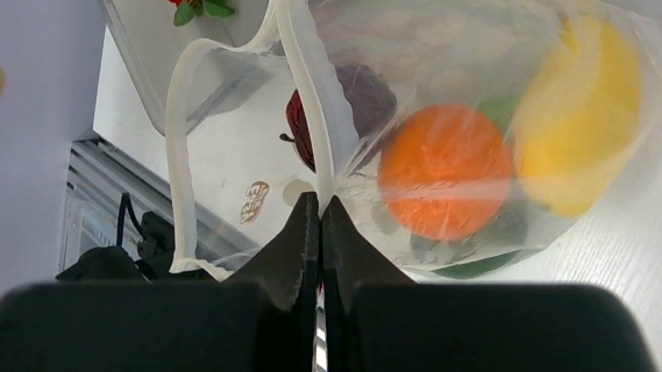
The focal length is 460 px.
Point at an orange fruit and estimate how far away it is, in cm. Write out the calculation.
Position in the image: (446, 164)
Opposite edges: (405, 226), (487, 119)
Size in the image = sqrt((487 - 405)^2 + (226 - 119)^2) = 135 px
Physical size ≈ 8.1 cm
Depth = focal length * physical size / size in the image = 460 * 8.1 / 135 = 27.6 cm
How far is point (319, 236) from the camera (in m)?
0.11
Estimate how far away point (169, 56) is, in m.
0.49
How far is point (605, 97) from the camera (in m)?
0.26
